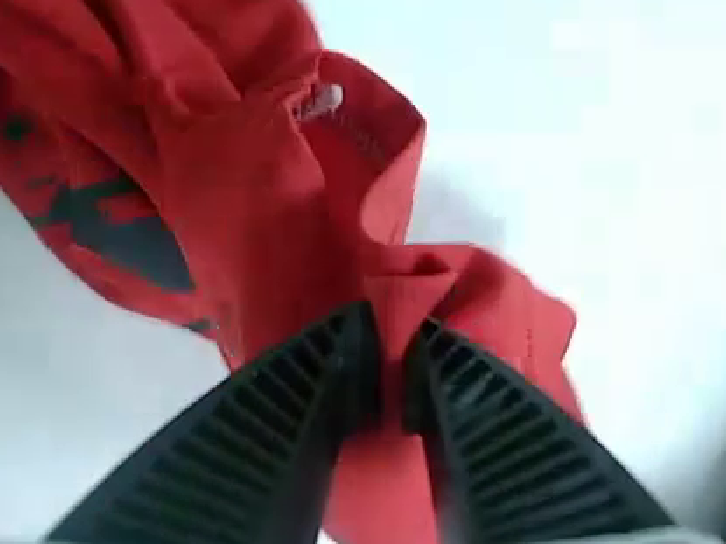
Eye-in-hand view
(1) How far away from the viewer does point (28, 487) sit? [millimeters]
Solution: Roughly 235 mm.
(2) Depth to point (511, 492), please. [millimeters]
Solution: Depth: 91 mm.
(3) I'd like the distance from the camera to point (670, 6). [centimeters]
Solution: Depth: 27.8 cm.
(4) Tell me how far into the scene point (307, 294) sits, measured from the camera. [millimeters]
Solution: The camera is 158 mm from point (307, 294).
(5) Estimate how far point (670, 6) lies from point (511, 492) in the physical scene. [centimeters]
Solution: About 24.4 cm, straight-line.
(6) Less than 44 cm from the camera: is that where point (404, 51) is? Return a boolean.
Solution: true
